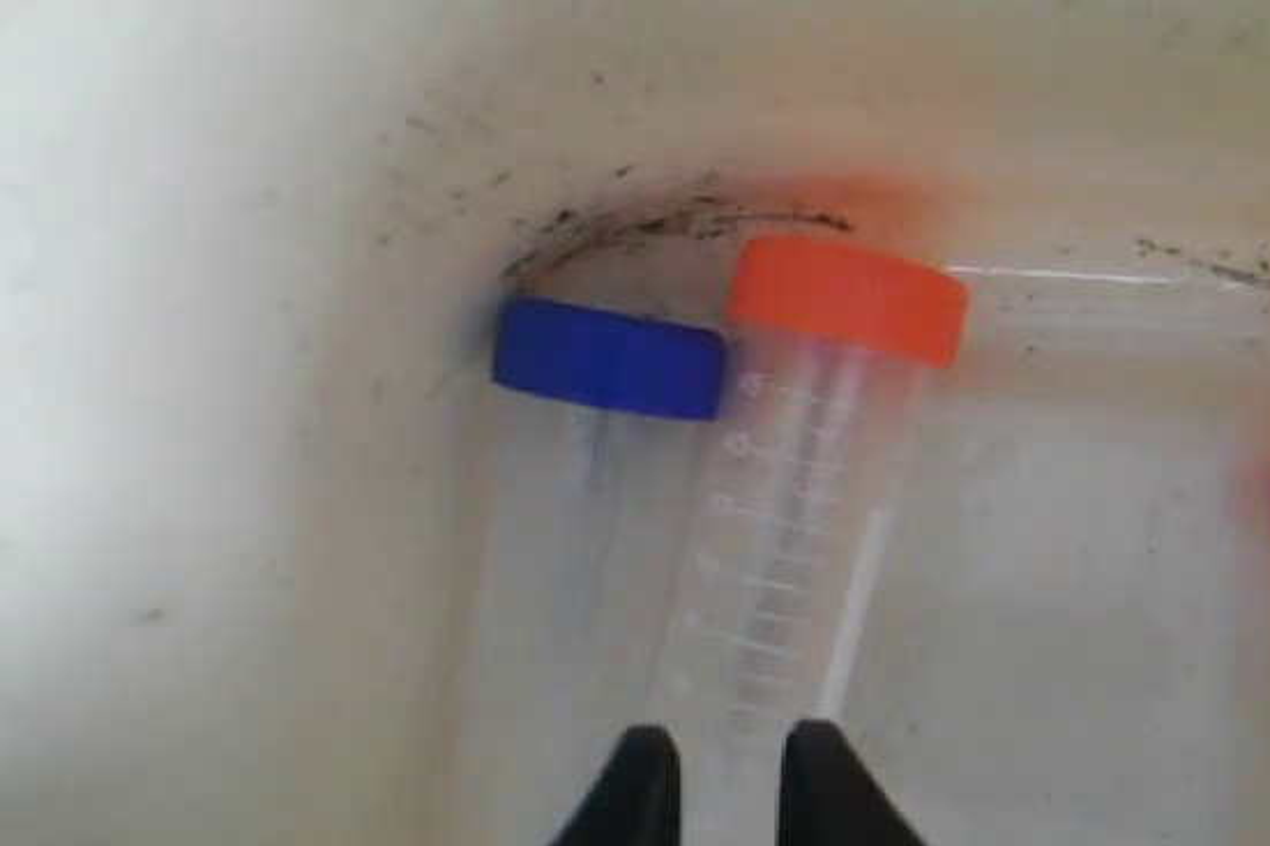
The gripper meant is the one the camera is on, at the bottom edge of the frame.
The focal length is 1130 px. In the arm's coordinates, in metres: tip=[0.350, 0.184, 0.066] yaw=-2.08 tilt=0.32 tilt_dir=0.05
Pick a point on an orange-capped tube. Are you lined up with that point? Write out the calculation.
Orange-capped tube: pixel (796, 505)
Spot straight below the gripper: (790, 668)
Error right in the picture ~ 0.001 m
Error up in the picture ~ 0.026 m
Picture right, in the arm's axes = (cos(yaw), sin(yaw)) = (cos(-2.08), sin(-2.08)) = (-0.487, -0.873)
Picture up, in the arm's axes = (-sin(yaw), cos(yaw)) = (0.873, -0.487)
Move = error right * picture right + error up * picture up = 0.001 * (-0.487, -0.873) + 0.026 * (0.873, -0.487) = (0.022, -0.014) m
Goal = tip + move = (0.350, 0.184) + (0.022, -0.014) = (0.372, 0.170) m
Distance to move = sqrt(0.022**2 + (-0.014)**2) = 0.026 m
Lined up (within 0.02 m)? 0.026 >= 0.02, so no
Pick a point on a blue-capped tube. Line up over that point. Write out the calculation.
Blue-capped tube: pixel (602, 356)
Spot straight below the gripper: (790, 668)
Error right in the picture ~ -0.027 m
Error up in the picture ~ 0.048 m
Picture right, in the arm's axes = (cos(yaw), sin(yaw)) = (cos(-2.08), sin(-2.08)) = (-0.487, -0.873)
Picture up, in the arm's axes = (-sin(yaw), cos(yaw)) = (0.873, -0.487)
Move = error right * picture right + error up * picture up = -0.027 * (-0.487, -0.873) + 0.048 * (0.873, -0.487) = (0.055, 0.000) m
Goal = tip + move = (0.350, 0.184) + (0.055, 0.000) = (0.405, 0.184) m
Distance to move = sqrt(0.055**2 + 0.000**2) = 0.055 m
Lined up before moving (within 0.02 m)? 0.055 >= 0.02, so no
